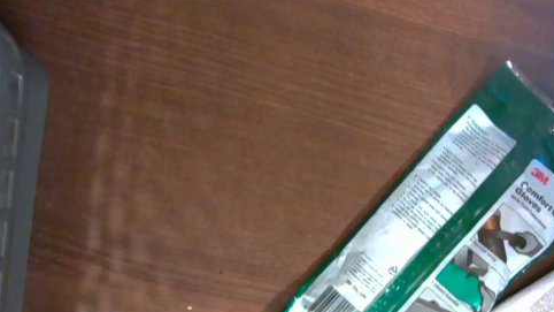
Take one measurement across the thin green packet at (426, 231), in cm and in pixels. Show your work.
Actual span ≈ 12.6 cm
Endpoints: (387, 195), (496, 295)
Span in pixels = √((496 − 387)² + (295 − 195)²) = 148 px
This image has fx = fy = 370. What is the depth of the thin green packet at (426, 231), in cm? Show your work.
Distance = focal length × actual span ÷ span in pixels = 370 × 12.6 ÷ 148 = 31.5 cm
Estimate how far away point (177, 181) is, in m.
0.320
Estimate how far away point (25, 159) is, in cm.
29.5
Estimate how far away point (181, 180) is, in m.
0.320
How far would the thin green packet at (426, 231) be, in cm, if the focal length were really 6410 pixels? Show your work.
Distance = focal length × actual span ÷ span in pixels = 6410 × 12.6 ÷ 148 = 545.7 cm
